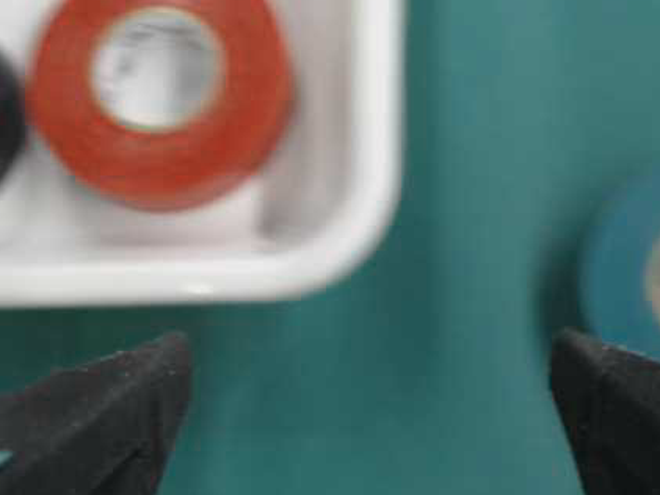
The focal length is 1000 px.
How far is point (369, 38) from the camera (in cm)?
25.0
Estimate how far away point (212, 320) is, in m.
0.285
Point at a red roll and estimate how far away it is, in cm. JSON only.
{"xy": [157, 0], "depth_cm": 28.1}
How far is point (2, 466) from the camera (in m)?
0.101
